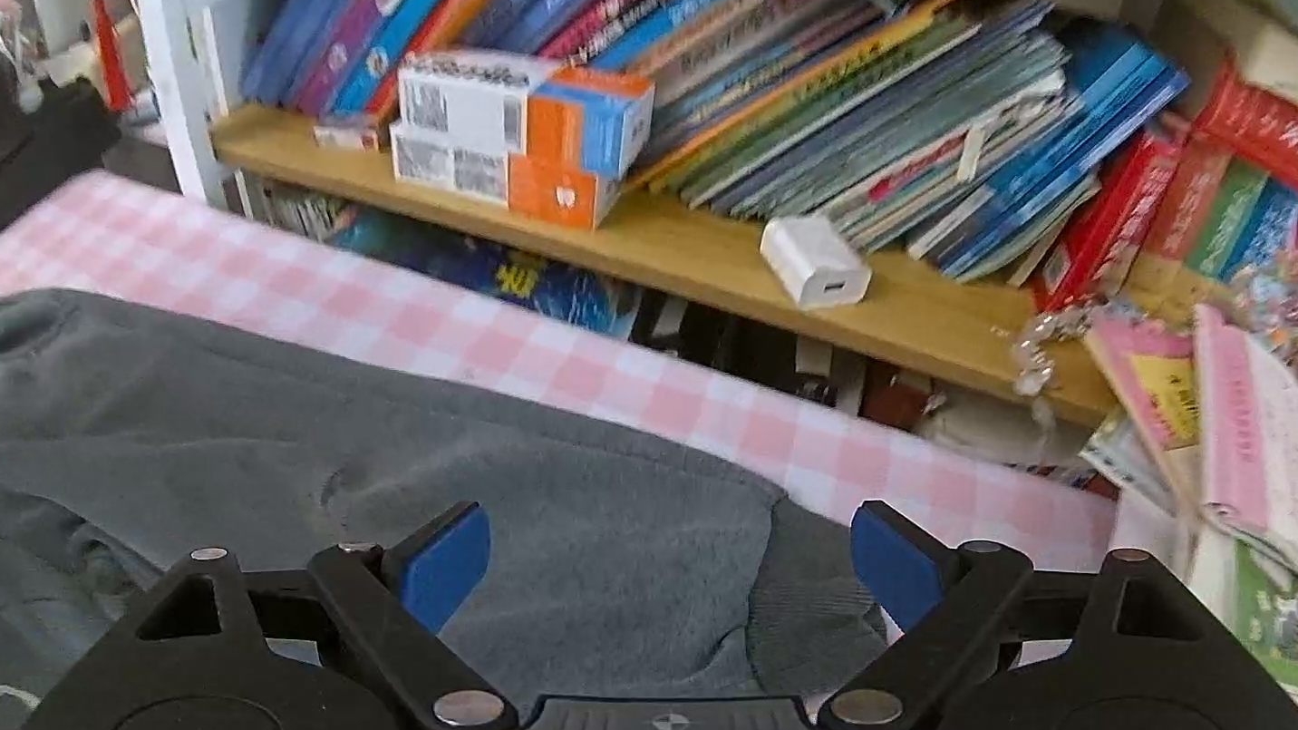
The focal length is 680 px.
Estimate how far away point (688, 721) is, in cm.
5.5
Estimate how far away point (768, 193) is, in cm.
38.3
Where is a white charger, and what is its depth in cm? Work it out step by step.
Location: (818, 270)
Opposite edges: (775, 220), (850, 306)
Apparent size = √((850 - 775)² + (306 - 220)²) = 114 px
Actual size ≈ 6.2 cm
Distance from the camera = focal length × actual size / apparent size = 680 × 6.2 / 114 = 37.0 cm
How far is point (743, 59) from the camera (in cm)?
34.7
